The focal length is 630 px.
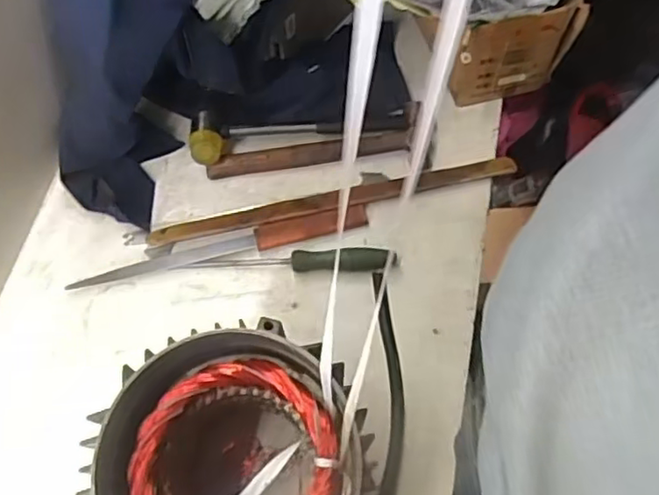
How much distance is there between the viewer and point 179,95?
70.5cm

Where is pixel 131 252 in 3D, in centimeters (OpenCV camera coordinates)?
(-20.6, 0.4, 65.7)

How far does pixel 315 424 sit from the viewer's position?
438mm

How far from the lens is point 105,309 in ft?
2.106

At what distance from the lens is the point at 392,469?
1.881 ft

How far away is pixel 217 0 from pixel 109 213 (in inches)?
10.13

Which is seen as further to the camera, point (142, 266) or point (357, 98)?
point (142, 266)

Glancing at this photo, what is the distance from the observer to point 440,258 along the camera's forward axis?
661 millimetres

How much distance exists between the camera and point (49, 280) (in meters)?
0.639

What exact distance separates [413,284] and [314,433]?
0.247 metres

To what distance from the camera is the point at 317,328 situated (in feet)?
2.108

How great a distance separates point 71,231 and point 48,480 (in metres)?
0.241

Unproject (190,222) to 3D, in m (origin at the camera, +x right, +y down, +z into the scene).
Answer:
(-0.147, -0.027, 0.664)

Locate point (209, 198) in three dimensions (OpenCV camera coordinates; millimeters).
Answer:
(-132, -55, 687)

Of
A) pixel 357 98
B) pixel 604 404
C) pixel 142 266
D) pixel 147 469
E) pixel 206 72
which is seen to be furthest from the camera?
pixel 142 266

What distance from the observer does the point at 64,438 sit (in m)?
0.618

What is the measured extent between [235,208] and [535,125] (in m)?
0.658

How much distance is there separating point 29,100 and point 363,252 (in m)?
0.358

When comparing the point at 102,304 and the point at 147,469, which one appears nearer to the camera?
the point at 147,469

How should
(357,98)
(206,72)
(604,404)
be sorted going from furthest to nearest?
(206,72)
(604,404)
(357,98)

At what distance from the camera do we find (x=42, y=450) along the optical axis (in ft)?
2.019

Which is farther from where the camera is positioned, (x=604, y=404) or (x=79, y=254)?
(x=79, y=254)

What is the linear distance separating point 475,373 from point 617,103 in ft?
2.322
